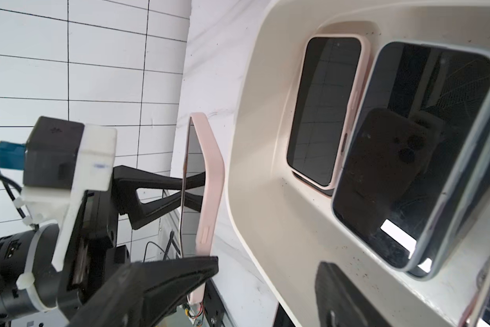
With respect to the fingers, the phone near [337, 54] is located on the right.
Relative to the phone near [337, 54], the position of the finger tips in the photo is lower.
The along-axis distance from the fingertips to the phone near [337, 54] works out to 0.212 meters.
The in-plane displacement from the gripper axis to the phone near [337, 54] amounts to 0.108 meters to the right and 0.030 meters up.
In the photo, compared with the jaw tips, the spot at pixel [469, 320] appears lower.
